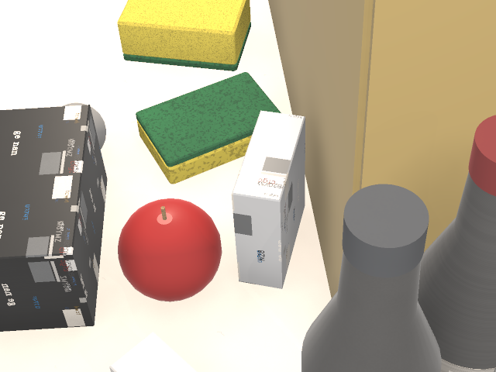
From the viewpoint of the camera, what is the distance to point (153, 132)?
648 mm

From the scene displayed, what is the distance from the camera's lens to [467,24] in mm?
365

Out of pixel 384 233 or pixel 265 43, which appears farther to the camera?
pixel 265 43

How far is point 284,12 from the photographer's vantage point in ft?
2.176

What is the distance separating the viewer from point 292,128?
1.821 feet

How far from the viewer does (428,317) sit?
1.298ft

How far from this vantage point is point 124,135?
68.3cm

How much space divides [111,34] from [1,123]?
0.682ft

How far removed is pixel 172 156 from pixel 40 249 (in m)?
0.147

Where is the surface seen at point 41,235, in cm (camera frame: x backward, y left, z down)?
(-52.0, 12.1, 2.9)

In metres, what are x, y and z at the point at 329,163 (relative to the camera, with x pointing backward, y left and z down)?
(-0.510, -0.047, -0.013)

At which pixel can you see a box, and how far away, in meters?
(270, 198), 0.516 meters

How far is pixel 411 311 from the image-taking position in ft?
1.120

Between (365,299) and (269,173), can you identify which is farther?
(269,173)

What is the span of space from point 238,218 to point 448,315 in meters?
0.179

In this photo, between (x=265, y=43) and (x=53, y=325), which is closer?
(x=53, y=325)

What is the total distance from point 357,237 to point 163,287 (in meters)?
0.253

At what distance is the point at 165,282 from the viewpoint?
1.766ft
